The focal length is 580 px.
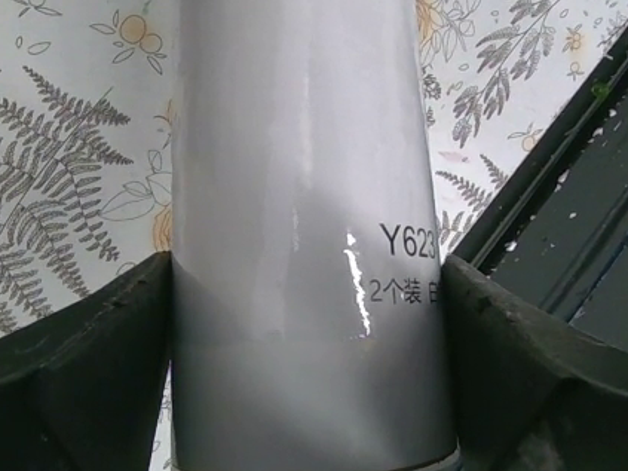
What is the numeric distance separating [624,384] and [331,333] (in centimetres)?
5.5

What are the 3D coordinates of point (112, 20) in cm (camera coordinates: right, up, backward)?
(-9.1, 9.7, -25.3)

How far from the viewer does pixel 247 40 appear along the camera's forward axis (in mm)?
120

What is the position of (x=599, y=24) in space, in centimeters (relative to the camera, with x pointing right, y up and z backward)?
(16.3, 12.1, -32.1)

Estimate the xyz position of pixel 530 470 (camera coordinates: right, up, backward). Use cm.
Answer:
(3.1, -3.3, -8.4)

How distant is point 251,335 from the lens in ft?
0.377

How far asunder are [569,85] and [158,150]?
0.752 ft

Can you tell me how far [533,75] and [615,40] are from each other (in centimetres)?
6.0

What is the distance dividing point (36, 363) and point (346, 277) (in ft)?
0.189

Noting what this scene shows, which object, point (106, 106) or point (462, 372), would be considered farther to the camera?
point (106, 106)

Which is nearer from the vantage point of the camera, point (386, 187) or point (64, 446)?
point (64, 446)

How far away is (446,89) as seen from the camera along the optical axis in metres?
0.302

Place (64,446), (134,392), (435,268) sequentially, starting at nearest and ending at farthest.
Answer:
(64,446)
(134,392)
(435,268)

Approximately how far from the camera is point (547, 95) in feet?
1.047

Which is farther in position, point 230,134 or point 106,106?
point 106,106

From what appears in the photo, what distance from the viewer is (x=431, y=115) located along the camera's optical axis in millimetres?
302

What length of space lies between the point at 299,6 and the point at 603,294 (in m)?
0.299

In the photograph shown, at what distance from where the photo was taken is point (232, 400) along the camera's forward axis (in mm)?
115

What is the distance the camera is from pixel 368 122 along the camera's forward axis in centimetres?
12.1

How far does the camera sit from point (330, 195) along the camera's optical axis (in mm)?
116

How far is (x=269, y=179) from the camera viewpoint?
11.7 centimetres

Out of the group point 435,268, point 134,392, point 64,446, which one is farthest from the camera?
point 435,268

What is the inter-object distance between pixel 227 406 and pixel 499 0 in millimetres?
272
